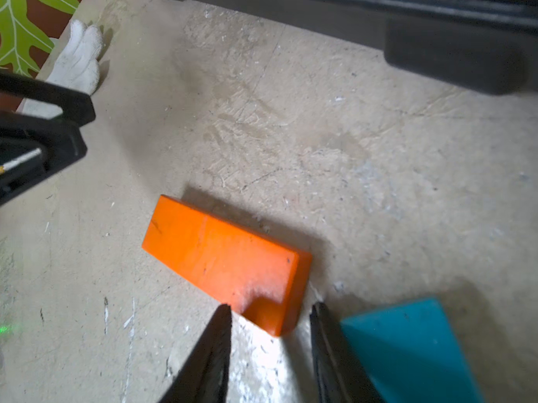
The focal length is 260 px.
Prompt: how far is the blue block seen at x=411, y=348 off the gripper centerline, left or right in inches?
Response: right: 1.5

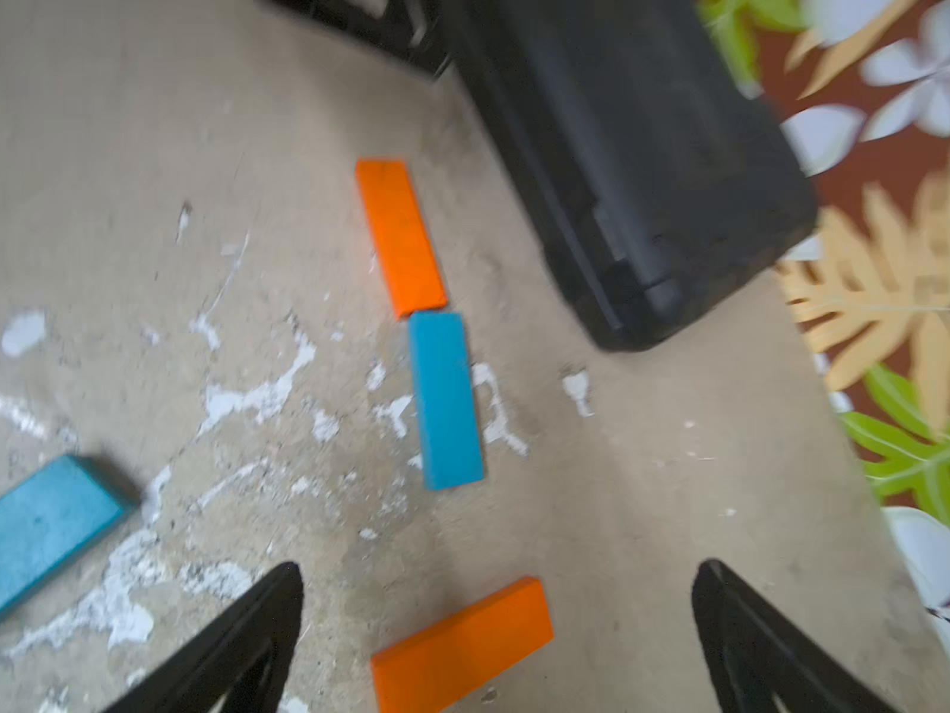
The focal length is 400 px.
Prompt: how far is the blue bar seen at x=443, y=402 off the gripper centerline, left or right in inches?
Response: left: 1.2

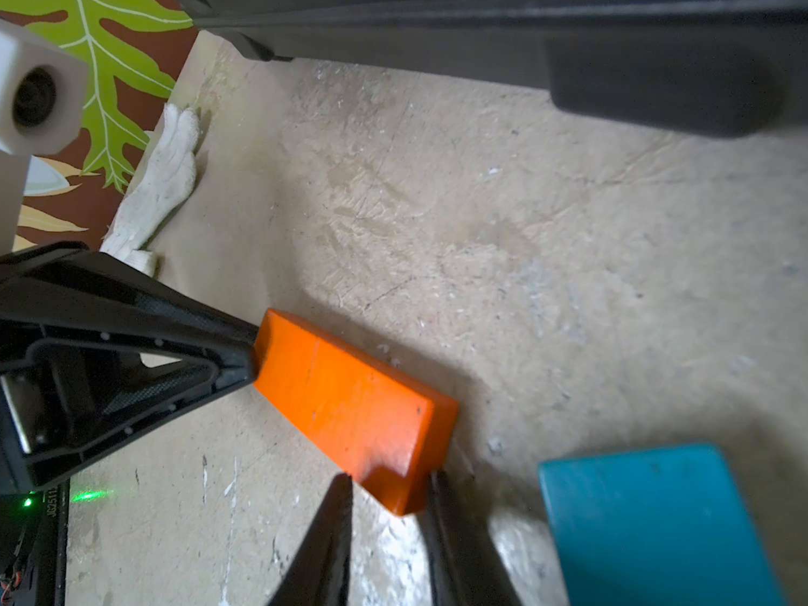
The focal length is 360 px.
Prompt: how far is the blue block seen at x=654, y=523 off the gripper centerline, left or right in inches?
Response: right: 1.8

